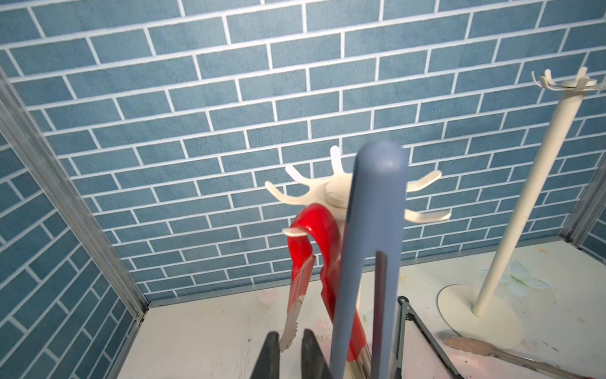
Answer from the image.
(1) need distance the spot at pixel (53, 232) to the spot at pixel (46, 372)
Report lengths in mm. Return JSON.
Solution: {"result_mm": 232}
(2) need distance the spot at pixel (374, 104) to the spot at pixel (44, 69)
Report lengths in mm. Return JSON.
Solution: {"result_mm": 571}
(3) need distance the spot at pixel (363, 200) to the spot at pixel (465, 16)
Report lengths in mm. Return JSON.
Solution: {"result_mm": 502}
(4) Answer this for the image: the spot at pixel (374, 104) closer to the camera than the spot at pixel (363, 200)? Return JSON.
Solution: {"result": false}
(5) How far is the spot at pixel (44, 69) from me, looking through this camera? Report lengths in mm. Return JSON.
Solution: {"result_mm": 361}
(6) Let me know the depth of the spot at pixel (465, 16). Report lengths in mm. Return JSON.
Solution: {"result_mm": 421}
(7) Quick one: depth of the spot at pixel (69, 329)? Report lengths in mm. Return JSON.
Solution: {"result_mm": 404}
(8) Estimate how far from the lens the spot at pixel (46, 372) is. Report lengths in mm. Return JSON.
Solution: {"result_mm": 353}
